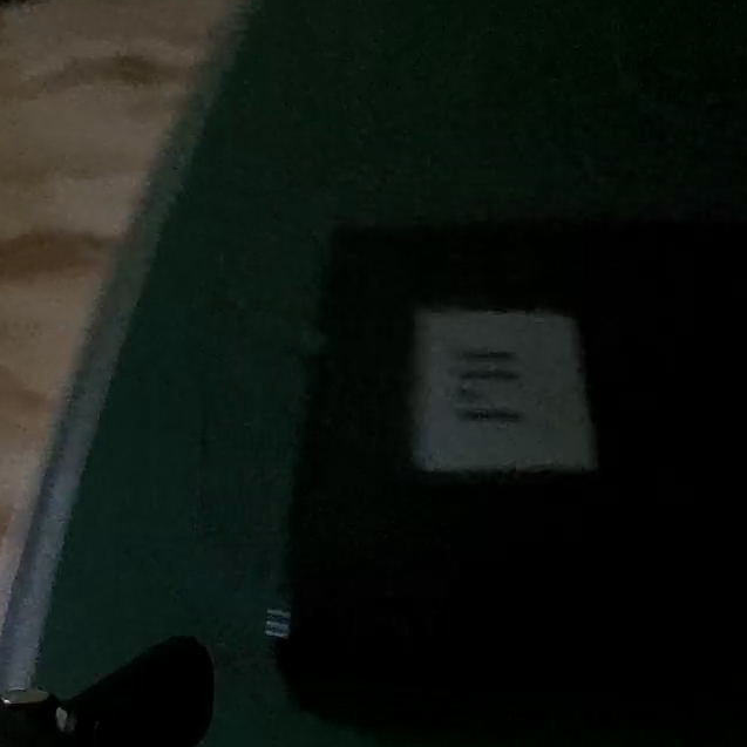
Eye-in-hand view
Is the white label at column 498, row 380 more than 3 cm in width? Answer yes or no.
Yes.
